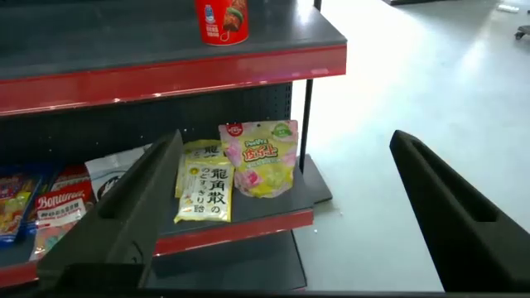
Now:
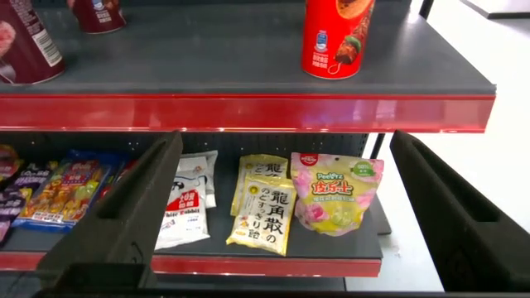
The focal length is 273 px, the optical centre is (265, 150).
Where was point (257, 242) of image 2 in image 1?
[203, 215]
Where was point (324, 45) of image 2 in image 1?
[212, 17]
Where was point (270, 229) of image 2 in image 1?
[213, 202]
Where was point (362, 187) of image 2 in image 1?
[284, 147]
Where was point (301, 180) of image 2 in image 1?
[233, 151]
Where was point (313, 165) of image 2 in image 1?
[240, 134]
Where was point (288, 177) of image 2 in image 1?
[225, 155]
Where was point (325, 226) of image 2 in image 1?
[262, 189]
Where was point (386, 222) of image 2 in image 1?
[326, 188]
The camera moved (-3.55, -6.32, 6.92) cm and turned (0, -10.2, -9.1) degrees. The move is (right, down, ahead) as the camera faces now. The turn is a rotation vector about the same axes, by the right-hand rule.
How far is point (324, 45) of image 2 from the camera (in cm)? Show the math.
Same point in image 1: (212, 17)
Lens distortion: small
Corrected for the turn = (212, 17) rotated by (0, 10.2, 9.1) degrees = (282, 16)
Shift in x = 282 - 324 = -42 px
Pixels from centre = 282 - 265 = 17 px
Depth = (focal length · move right - pixels from centre · move ahead) / shift = (273 · (-3.55) - 17 · 6.92) / (-42) = (-969.15 - 117.64) / (-42) = -1086.79 / (-42) = 25.9 cm
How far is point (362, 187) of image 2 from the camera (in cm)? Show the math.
Same point in image 1: (284, 147)
Lens distortion: small
Corrected for the turn = (284, 147) rotated by (0, 10.2, 9.1) degrees = (334, 154)
Shift in y = 154 - 187 = -33 px
Pixels from centre = 154 - 150 = 4 px
Depth = (focal length · move down - pixels from centre · move ahead) / shift = (273 · (-6.32) - 4 · 6.92) / (-33) = (-1725.36 - 27.68) / (-33) = -1753.04 / (-33) = 53.1 cm
